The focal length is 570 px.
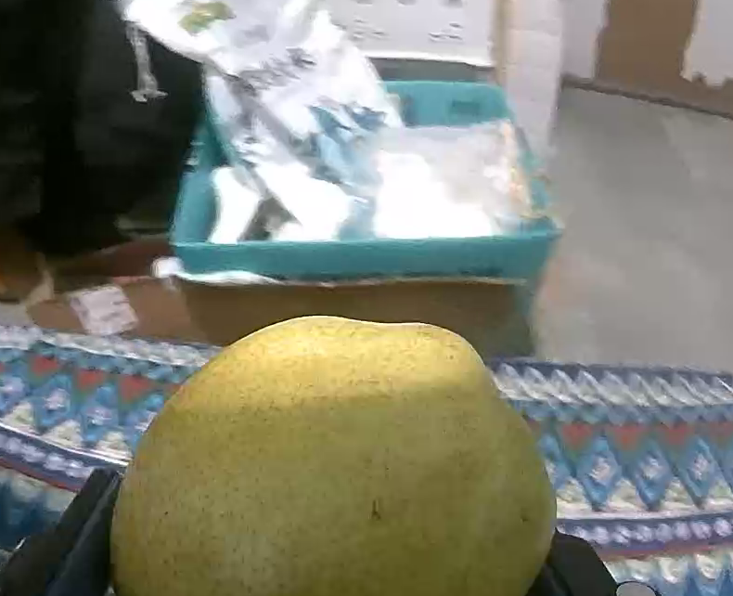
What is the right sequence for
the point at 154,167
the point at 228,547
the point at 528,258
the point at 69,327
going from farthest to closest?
1. the point at 69,327
2. the point at 154,167
3. the point at 528,258
4. the point at 228,547

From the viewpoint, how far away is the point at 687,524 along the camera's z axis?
303 millimetres

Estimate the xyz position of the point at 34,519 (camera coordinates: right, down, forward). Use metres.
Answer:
(-0.201, 0.135, 0.290)

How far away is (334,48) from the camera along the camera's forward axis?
0.589 meters

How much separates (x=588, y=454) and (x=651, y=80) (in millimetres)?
1509

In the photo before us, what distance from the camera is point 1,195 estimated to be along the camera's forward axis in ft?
1.813

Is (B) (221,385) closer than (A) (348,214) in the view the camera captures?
Yes

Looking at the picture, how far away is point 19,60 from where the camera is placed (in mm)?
487

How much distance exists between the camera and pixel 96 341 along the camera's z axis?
1.227ft

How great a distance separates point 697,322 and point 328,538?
1031mm

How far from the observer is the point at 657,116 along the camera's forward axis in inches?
55.94

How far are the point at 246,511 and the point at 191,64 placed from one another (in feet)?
1.842

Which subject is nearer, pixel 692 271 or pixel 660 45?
pixel 692 271

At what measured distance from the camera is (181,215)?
20.30 inches

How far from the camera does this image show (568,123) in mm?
1356

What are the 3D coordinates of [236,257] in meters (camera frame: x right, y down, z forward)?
(-0.115, -0.036, 0.500)

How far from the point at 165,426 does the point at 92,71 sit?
620mm

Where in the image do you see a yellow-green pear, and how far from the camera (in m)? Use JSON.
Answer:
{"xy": [332, 525], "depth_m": 0.076}
